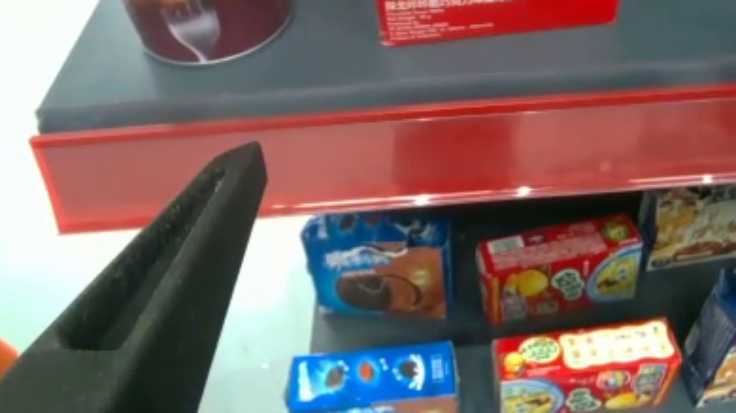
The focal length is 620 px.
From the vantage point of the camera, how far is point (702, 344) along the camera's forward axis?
485 millimetres

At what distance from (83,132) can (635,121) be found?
211 mm

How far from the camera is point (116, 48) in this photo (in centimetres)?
27.9

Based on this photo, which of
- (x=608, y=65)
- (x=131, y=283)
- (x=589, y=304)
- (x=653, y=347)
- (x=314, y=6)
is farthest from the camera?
(x=589, y=304)

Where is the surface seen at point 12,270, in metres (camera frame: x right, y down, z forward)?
(-0.781, 0.142, 1.484)

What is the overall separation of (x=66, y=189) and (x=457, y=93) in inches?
6.22

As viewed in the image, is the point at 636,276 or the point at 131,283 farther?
the point at 636,276

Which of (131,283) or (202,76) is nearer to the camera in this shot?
(131,283)

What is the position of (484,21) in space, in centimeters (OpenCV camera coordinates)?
(4.7, -7.4, 24.3)

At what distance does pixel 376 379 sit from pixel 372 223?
5.56 inches

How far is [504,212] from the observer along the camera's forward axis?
612 mm

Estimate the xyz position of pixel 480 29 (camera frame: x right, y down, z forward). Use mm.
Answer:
(45, -72, 245)

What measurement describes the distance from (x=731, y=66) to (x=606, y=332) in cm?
32.0

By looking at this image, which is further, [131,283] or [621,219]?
[621,219]

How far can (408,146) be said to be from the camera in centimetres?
23.8

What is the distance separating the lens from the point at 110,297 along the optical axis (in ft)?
0.302

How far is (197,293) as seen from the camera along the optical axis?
0.100 m

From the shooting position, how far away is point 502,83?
0.232 metres

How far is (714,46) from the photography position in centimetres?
22.4

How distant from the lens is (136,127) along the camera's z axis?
0.824ft

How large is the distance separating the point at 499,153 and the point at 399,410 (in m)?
0.323

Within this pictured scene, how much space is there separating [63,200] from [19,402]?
0.671 ft

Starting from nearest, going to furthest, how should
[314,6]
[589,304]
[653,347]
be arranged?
1. [314,6]
2. [653,347]
3. [589,304]
